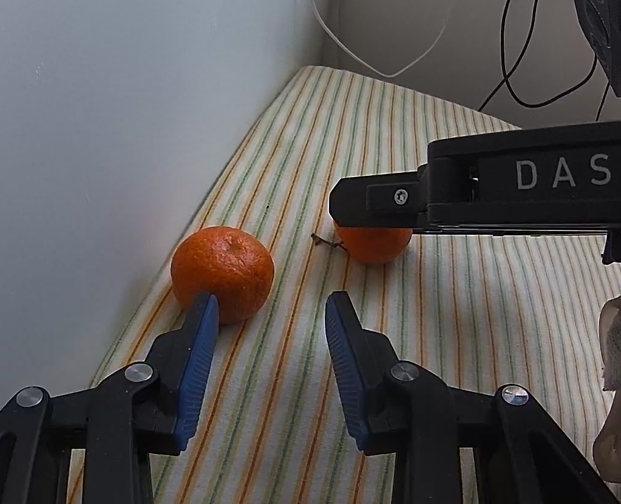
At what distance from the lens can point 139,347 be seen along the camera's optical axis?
0.125 m

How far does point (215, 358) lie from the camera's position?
130 mm

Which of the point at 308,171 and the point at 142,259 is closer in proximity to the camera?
the point at 142,259

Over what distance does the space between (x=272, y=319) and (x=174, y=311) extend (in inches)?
1.51

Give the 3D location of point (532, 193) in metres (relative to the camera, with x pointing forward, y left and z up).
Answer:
(0.070, -0.048, 0.011)

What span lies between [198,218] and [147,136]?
66 mm

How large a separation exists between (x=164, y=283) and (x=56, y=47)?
107mm

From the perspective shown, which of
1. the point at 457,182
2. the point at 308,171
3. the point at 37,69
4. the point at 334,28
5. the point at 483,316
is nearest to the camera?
the point at 37,69

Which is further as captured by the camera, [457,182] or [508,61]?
[508,61]

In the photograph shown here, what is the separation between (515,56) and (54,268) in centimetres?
46.3

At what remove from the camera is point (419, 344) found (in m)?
0.148

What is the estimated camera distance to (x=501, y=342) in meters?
0.154

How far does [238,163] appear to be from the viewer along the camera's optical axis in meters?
0.201

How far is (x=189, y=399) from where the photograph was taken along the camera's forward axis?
0.256ft

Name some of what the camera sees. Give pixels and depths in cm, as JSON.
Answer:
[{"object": "white wall", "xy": [37, 46], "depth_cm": 5.1}, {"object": "striped cloth", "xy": [401, 143], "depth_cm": 23.9}]

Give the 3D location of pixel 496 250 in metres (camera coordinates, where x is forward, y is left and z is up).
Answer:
(0.191, -0.104, -0.002)

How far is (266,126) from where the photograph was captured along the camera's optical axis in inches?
8.93

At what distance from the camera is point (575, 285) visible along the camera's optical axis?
7.27 inches
